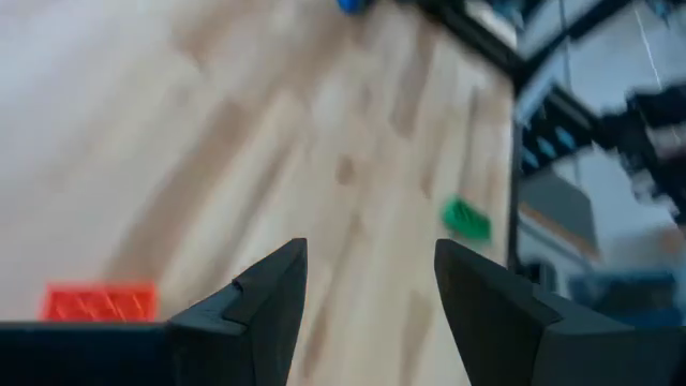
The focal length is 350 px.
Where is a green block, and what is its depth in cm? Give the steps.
Location: (465, 221)
Opposite edges: (445, 207), (489, 238)
Apparent size = √((489 − 445)² + (238 − 207)²) = 54 px
Physical size ≈ 6.7 cm
Depth = focal length × physical size ÷ apparent size = 350 × 6.7 ÷ 54 = 43.4 cm
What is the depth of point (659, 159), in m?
0.657
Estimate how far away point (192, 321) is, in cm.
5.8
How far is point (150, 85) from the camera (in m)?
0.331
